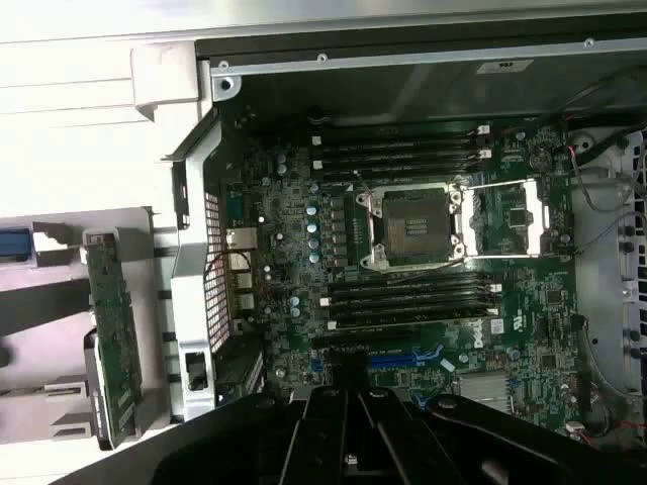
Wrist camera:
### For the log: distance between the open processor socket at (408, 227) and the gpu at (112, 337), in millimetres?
260

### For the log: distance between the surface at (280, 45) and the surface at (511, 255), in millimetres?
267

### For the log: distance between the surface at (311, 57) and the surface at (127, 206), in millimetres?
250

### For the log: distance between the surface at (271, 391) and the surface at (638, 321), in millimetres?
348

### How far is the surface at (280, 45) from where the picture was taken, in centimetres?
20.1

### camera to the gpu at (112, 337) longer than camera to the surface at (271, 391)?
no

